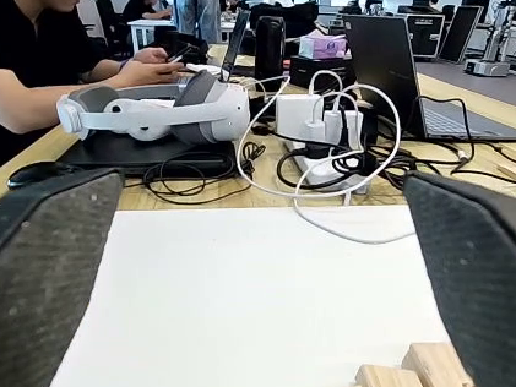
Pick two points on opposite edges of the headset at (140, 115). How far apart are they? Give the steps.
Physical size ≈ 26.8 cm
Edges: (62, 126), (248, 101)
Apparent size = √((248 − 62)² + (126 − 101)²) = 188 px
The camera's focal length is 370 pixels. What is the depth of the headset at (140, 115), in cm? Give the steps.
Distance from the camera = focal length × physical size ÷ apparent size = 370 × 26.8 ÷ 188 = 52.7 cm
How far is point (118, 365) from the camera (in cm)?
25.2
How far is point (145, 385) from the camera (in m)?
0.24
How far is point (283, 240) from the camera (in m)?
0.39
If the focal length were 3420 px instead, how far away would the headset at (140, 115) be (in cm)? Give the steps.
Distance from the camera = focal length × physical size ÷ apparent size = 3420 × 26.8 ÷ 188 = 487.5 cm
